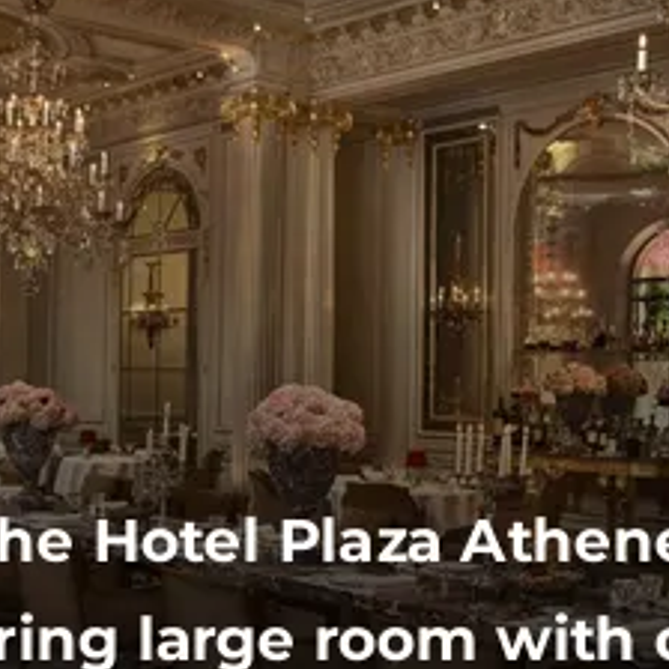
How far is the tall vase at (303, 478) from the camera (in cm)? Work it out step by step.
Endpoints: (265, 459), (341, 459)
Actual size ≈ 29.4 cm
Size in pixels = 341 - 265 = 76 px
Focal length ≈ 1430 px
Distance from the camera = focal length * actual size / size in pixels = 1430 * 29.4 / 76 = 553.2 cm
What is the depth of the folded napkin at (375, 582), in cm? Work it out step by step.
Endpoints: (323, 574), (415, 581)
Actual size ≈ 32.4 cm
Size in pixels = sqrt((415 - 323)^2 + (581 - 574)^2) = 92 px
Distance from the camera = focal length * actual size / size in pixels = 1430 * 32.4 / 92 = 503.6 cm
